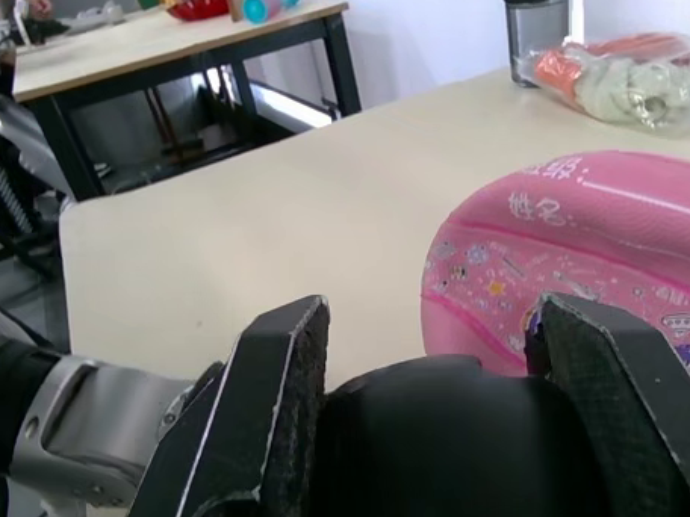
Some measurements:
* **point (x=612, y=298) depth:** 234 millimetres
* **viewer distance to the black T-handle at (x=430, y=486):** 65 millimetres
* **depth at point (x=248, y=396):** 65 millimetres
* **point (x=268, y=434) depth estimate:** 60 millimetres
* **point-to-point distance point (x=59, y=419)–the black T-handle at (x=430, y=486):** 241 millimetres
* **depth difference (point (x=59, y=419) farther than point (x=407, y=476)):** 194 millimetres
